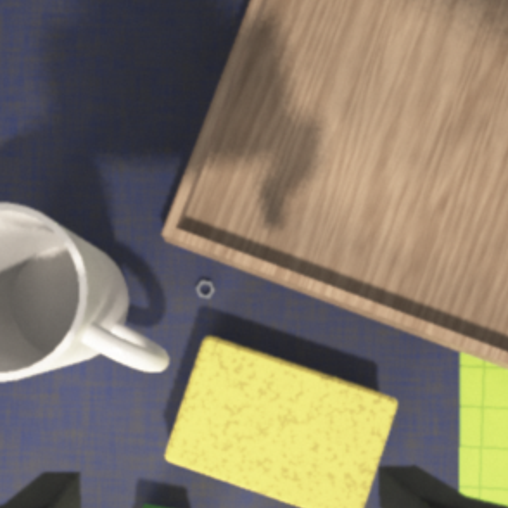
### For the mug, give the up-or-down offset from the gripper's boresight in the wrist image. No need to be exact.
0.05 meters up

### For the tray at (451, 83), give the up-or-down offset from the gripper's boresight in the wrist image. No need to be exact.
0.18 meters up

### For point (12, 21), give the up-or-down offset from the gripper's boresight in the wrist image. No need to be exact.
0.22 meters up

### Which direction, left or right, aligns the end effector with the tray?
right

